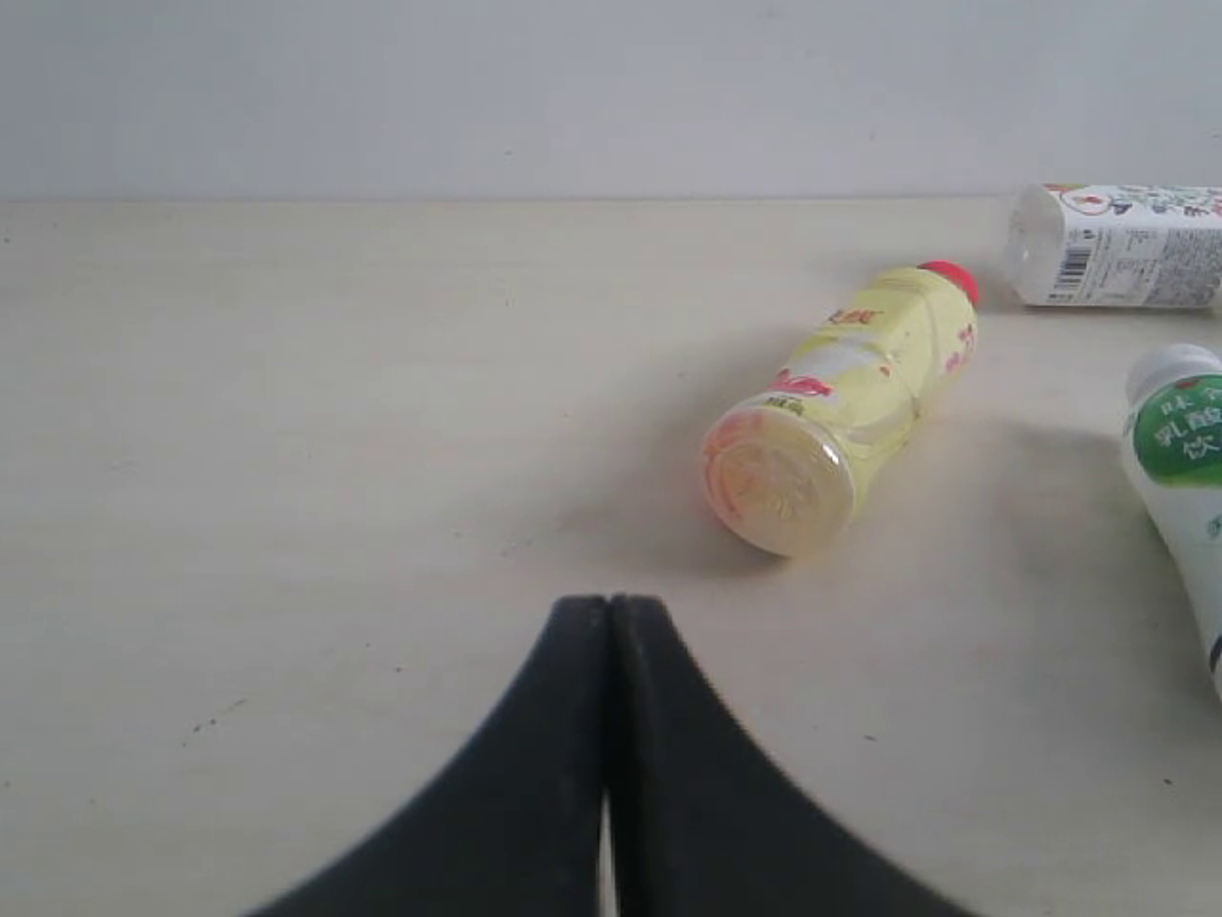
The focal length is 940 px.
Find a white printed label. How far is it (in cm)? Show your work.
Location: (1119, 245)
Edge pixels: (1133, 186), (1133, 306)
Apparent span = 306 - 186 = 120 px
True span ≈ 6.8 cm
Distance = focal length × true span / apparent span = 940 × 6.8 / 120 = 53.3 cm
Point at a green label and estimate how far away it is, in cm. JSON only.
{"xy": [1184, 476], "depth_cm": 33.9}
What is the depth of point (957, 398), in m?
0.470
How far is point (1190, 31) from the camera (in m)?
0.626
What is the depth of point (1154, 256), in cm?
52.3
